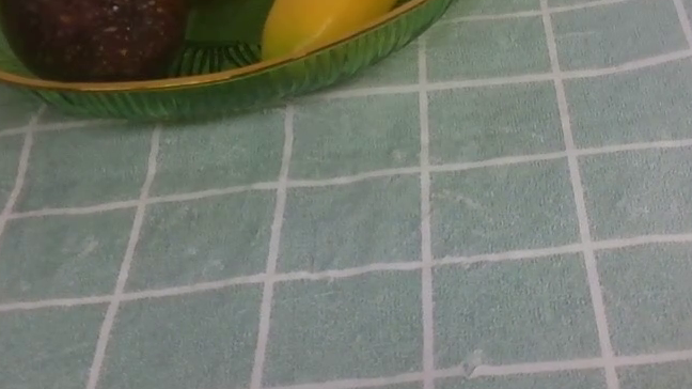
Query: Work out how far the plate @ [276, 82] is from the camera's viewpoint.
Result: 12.7 in
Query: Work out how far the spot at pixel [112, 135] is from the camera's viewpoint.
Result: 14.2 in
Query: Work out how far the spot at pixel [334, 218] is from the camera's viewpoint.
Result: 12.1 in
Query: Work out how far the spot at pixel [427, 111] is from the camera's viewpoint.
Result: 13.2 in
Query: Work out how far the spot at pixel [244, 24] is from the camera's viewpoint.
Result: 15.7 in
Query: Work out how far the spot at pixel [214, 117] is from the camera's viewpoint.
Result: 13.9 in
